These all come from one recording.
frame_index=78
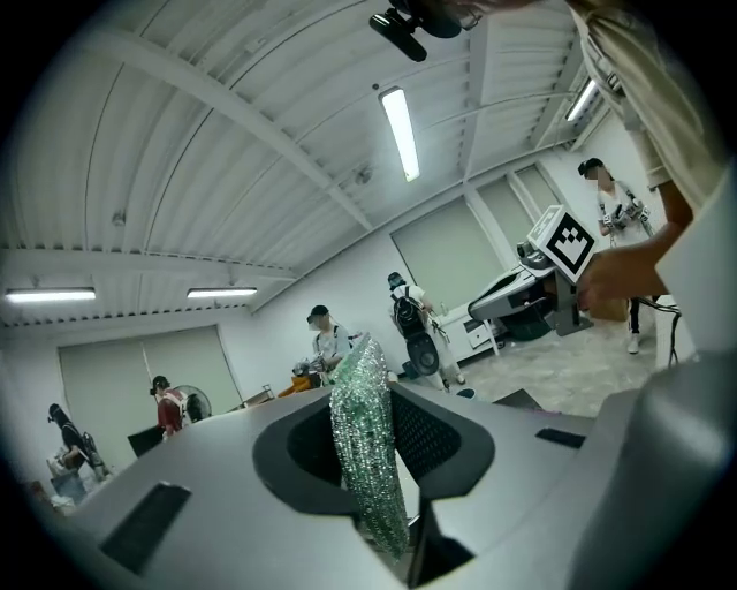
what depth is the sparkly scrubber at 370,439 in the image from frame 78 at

0.2 feet

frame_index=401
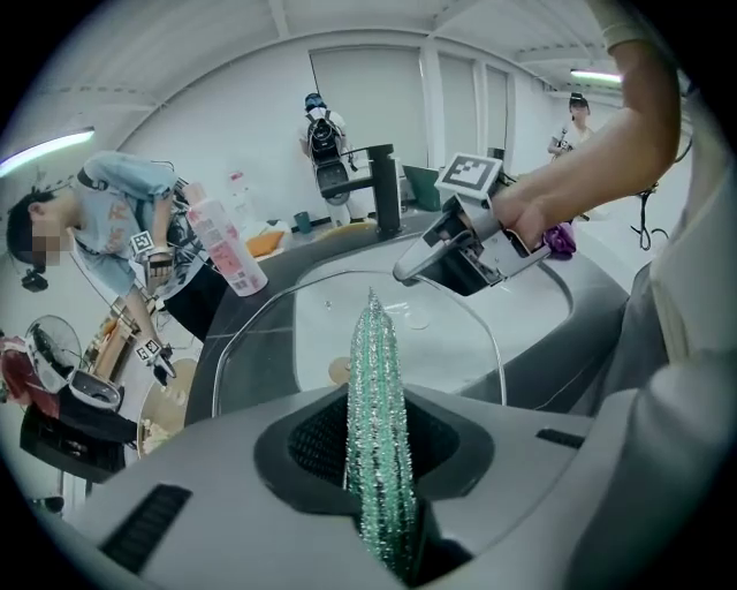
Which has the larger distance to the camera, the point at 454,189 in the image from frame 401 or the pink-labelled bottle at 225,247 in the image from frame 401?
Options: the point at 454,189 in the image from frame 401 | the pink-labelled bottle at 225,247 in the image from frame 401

the pink-labelled bottle at 225,247 in the image from frame 401

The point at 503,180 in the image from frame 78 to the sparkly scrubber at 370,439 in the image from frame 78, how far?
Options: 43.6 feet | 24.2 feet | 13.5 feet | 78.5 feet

13.5 feet

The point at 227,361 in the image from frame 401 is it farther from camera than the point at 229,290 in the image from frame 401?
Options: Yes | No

No

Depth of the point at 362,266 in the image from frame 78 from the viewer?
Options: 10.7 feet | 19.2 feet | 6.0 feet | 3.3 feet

10.7 feet

